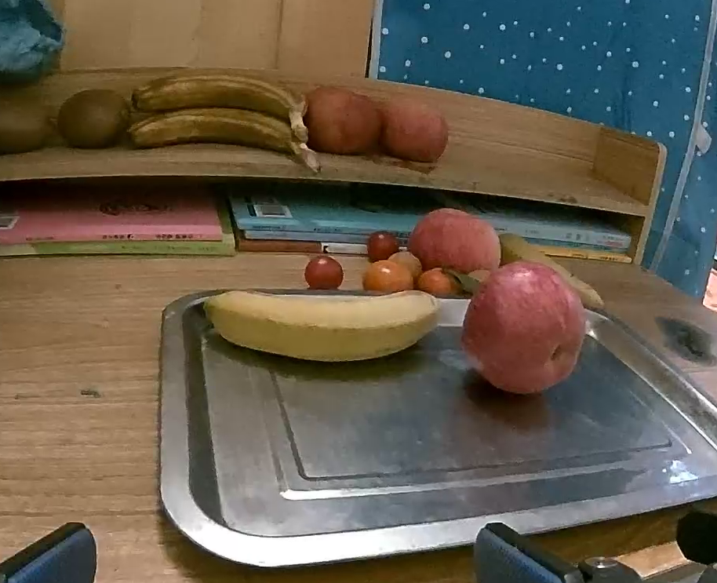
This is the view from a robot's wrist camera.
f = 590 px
Q: The spot at pixel (251,375) — depth? [centimetres] Number only.
A: 27.5
Q: Ranking the spot at pixel (587,249) and the spot at pixel (320,137) by distance from the camera, which comes out farther?
A: spot at pixel (587,249)
Q: The spot at pixel (23,172) — depth? [centimetres] Number only.
A: 38.9
Q: depth check: the spot at pixel (19,335) beyond the spot at pixel (302,89)?
A: Nope.
Q: What distance separates the spot at pixel (483,354) from the camera? [centimetres] Number only.
A: 28.2
Q: Can you measure the spot at pixel (302,89) to the spot at pixel (19,335)? [centimetres] Number only.
A: 34.8
